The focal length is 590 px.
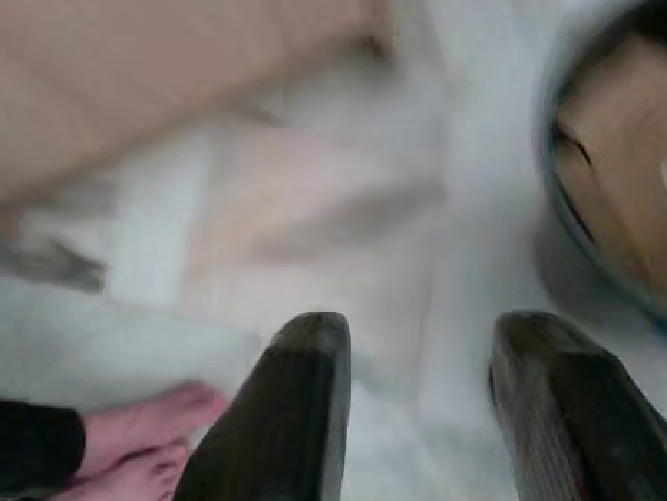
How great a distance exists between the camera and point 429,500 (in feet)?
2.029

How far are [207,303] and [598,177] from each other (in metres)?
0.500

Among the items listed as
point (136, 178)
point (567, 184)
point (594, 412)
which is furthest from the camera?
point (136, 178)

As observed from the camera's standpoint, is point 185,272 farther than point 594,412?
Yes

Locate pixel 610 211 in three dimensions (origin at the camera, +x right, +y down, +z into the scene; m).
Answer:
(0.242, -0.034, 0.496)

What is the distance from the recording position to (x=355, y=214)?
2.496 ft

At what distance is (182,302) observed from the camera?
2.561ft

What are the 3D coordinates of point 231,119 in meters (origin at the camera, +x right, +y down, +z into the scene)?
(-0.141, -0.182, 0.842)

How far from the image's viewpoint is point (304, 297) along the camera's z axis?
0.734 meters

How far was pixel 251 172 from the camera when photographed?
2.671ft

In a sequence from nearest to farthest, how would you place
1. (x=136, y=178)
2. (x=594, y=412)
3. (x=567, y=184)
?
(x=594, y=412) < (x=567, y=184) < (x=136, y=178)

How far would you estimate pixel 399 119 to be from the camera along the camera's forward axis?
785mm

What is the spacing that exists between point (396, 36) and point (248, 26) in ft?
0.719

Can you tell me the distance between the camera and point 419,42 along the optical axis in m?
0.805

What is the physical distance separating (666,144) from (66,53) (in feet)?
1.840

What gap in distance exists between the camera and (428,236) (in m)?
0.720

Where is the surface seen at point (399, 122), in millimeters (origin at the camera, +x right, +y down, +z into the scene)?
(88, -170, 784)

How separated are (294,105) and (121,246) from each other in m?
0.308

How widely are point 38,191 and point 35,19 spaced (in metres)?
0.383

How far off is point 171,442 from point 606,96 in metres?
0.599

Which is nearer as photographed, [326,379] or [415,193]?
[326,379]

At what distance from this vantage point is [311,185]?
790 millimetres

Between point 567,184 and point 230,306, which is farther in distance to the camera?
point 230,306
